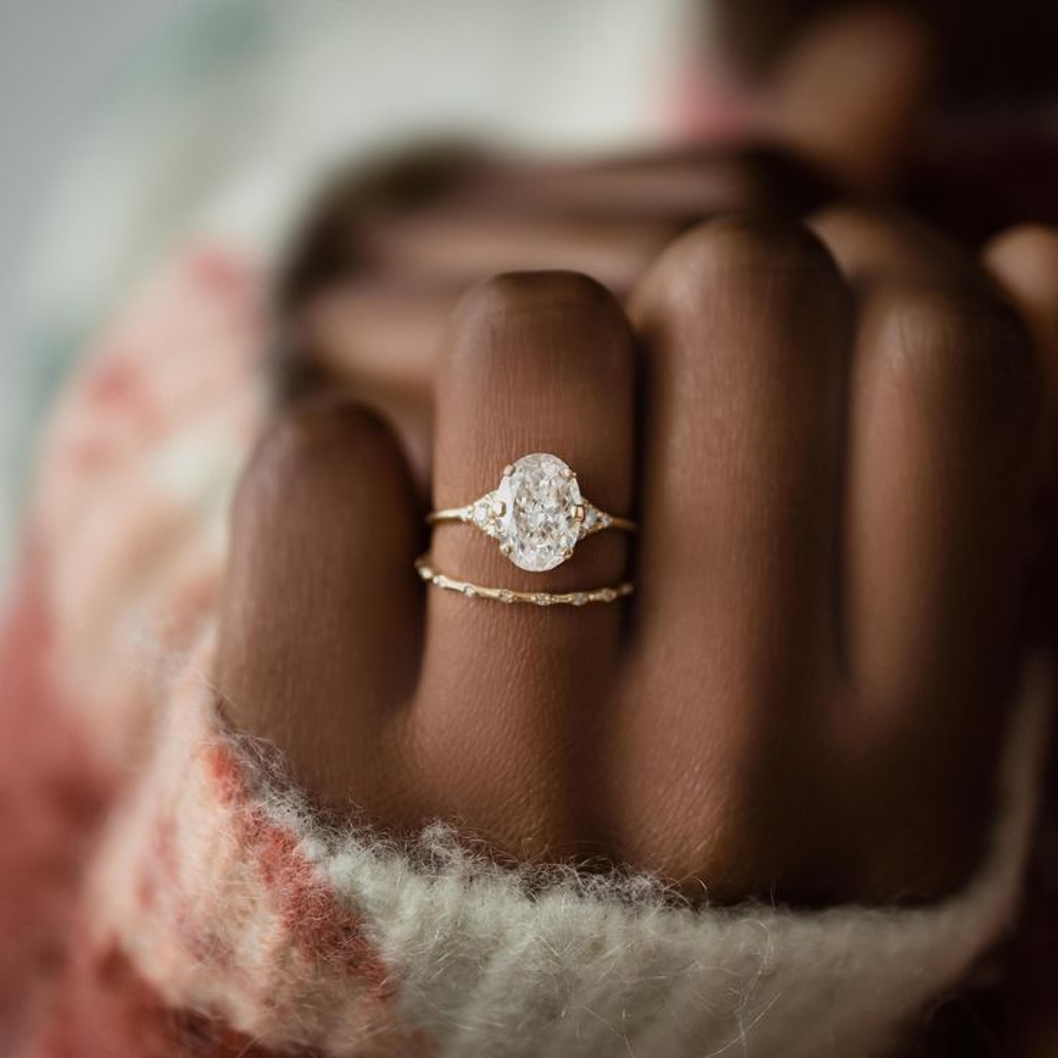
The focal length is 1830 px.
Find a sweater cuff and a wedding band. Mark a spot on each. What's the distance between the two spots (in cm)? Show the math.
Sweater cuff: pixel (489, 930), depth ≈ 16.5 cm
Wedding band: pixel (522, 595), depth ≈ 16.5 cm
Offset in the image plane ≈ 3.0 cm
Depth offset = 16.5 - 16.5 = 0.0 cm
Straight-line distance = sqrt(offset in the image plane^2 + depth offset^2) = sqrt(3.0^2 + 0.0^2) = 3.0 cm
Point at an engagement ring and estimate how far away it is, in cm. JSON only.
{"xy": [535, 513], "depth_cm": 16.4}
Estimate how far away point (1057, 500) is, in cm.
19.9
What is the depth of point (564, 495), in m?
0.165
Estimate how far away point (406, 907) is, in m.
0.163
